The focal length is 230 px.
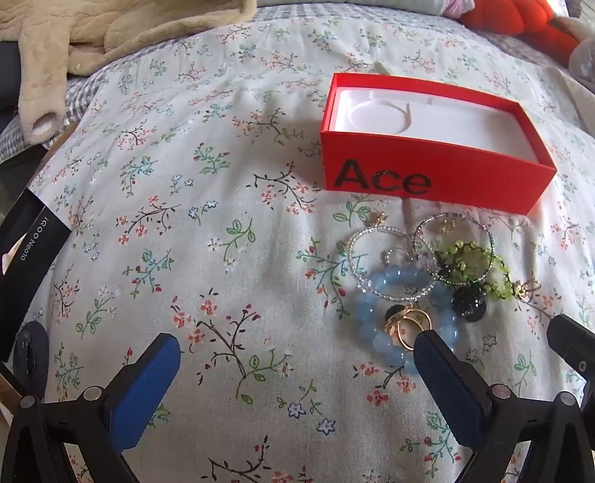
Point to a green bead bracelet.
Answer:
[472,260]

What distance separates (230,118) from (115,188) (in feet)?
0.468

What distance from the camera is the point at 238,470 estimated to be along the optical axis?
0.109 meters

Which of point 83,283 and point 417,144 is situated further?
point 83,283

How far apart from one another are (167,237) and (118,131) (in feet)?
0.781

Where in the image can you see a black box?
[26,245]

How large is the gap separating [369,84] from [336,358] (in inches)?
8.54

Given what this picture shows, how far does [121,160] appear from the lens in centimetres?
25.1

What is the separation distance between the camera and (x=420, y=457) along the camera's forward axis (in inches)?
4.08

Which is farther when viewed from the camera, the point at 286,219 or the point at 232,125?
the point at 232,125

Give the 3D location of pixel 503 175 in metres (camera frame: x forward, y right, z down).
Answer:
(0.147, 0.144, -0.053)

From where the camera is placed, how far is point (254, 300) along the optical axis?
166 mm

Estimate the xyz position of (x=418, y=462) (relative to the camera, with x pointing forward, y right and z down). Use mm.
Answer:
(102, 64, 114)

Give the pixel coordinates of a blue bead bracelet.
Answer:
(370, 311)

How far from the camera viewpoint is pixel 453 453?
102 millimetres

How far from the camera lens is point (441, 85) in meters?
0.179

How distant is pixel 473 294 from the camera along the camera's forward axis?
14.0 cm

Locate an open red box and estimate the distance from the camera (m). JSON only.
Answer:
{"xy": [439, 185], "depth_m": 0.173}

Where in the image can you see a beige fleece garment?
[74, 44]

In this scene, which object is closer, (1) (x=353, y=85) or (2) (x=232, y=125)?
(1) (x=353, y=85)

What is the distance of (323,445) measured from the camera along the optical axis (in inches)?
4.56

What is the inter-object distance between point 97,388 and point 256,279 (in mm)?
122
